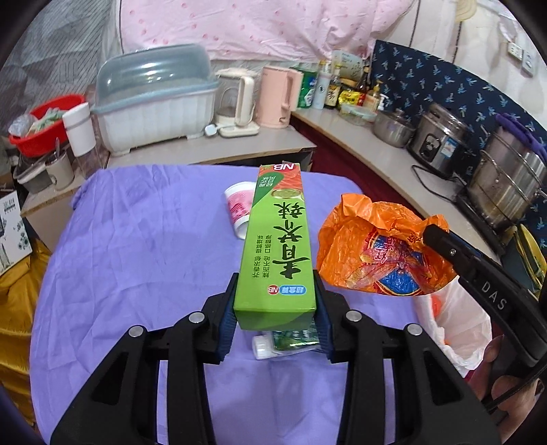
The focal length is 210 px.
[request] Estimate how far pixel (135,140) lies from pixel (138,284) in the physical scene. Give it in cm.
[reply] I'd say 47.4cm.
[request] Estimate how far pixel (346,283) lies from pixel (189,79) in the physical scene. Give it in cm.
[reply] I'd say 66.3cm.
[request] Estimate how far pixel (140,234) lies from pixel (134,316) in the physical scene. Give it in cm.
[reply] I'd say 14.3cm.
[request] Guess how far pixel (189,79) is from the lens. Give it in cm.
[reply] Estimated at 49.0cm.
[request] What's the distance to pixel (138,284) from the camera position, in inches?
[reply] 9.7in from the camera.
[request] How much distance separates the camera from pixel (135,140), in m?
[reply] That's 0.497m.
